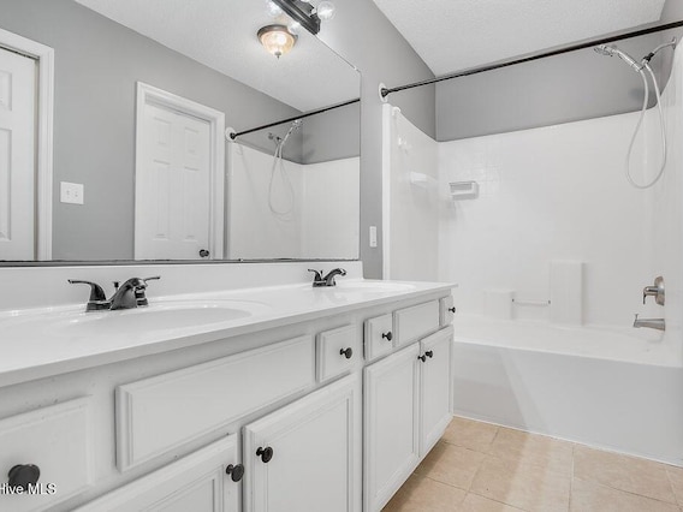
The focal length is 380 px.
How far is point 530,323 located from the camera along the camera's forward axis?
2.83m

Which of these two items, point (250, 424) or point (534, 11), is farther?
point (534, 11)

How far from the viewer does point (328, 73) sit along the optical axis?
1905 mm

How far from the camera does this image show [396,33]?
258 cm

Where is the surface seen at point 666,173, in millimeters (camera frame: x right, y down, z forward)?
(1814, -460, 2180)

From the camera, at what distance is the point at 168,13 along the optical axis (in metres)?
1.19

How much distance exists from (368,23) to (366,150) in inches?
30.9

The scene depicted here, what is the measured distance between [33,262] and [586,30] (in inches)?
133

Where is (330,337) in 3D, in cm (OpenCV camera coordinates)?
(-3, 22, 101)

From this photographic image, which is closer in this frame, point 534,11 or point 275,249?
point 275,249

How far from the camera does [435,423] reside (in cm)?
170

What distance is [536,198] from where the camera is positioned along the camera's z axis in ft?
9.56

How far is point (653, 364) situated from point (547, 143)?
1.71m

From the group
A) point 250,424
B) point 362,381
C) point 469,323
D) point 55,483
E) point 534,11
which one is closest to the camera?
point 55,483

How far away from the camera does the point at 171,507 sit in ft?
2.01

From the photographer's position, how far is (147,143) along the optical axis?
1138 mm

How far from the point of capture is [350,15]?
2097mm

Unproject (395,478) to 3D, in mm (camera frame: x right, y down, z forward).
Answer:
(188, 791, 1352)

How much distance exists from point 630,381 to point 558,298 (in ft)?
3.11

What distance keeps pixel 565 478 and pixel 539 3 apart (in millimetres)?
2597

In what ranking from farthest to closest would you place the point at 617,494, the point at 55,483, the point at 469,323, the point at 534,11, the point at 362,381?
1. the point at 469,323
2. the point at 534,11
3. the point at 617,494
4. the point at 362,381
5. the point at 55,483

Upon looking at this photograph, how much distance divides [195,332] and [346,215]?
148 cm

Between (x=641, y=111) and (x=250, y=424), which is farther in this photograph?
(x=641, y=111)
